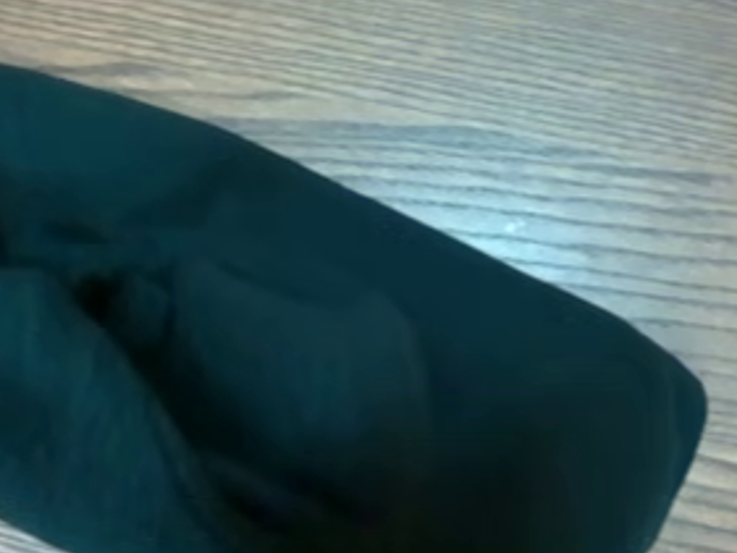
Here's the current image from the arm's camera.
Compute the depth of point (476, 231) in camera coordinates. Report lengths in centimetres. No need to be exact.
38 cm.
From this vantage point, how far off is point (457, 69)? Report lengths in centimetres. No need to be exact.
39 cm.
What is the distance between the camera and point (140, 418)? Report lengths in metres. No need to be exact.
0.34 m.
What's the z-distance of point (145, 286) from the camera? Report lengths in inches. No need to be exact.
14 in.
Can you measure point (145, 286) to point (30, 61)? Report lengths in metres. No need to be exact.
0.13 m.
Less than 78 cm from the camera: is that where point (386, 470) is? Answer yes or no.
Yes.
